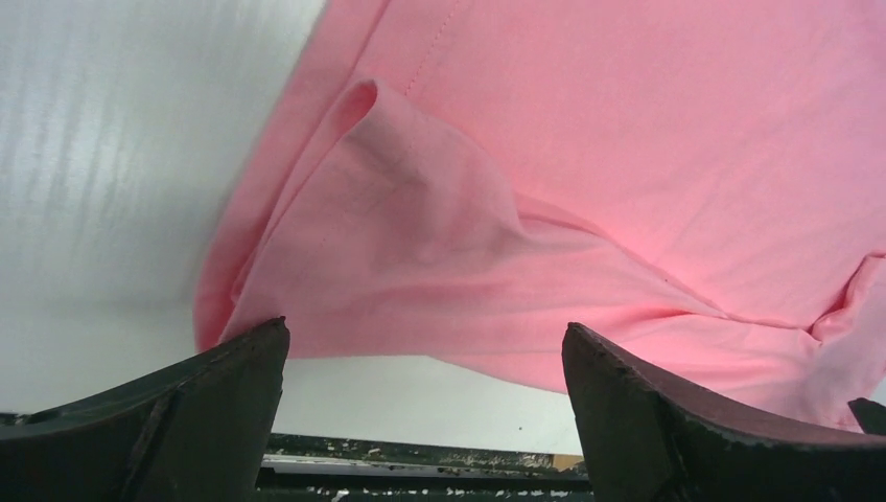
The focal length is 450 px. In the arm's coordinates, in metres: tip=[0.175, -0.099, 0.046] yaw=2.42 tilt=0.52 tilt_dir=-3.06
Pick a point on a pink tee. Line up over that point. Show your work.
Pink tee: at (539, 164)
Where the gripper would land: (400, 285)
Offset right in the picture: about 0.061 m
Offset up in the picture: about 0.040 m
Picture right, in the arm's axes = (cos(yaw), sin(yaw)) = (cos(2.42), sin(2.42)) = (-0.751, 0.661)
Picture up, in the arm's axes = (-sin(yaw), cos(yaw)) = (-0.661, -0.751)
Move = offset right * picture right + offset up * picture up = 0.061 * (-0.751, 0.661) + 0.040 * (-0.661, -0.751) = (-0.072, 0.010) m
Goal = tip + move = (0.175, -0.099) + (-0.072, 0.010) = (0.103, -0.089) m
Distance to move = sqrt((-0.072)^2 + 0.010^2) = 0.073 m
Lined up before the move (within 0.02 m)? 0.073 >= 0.02, so no
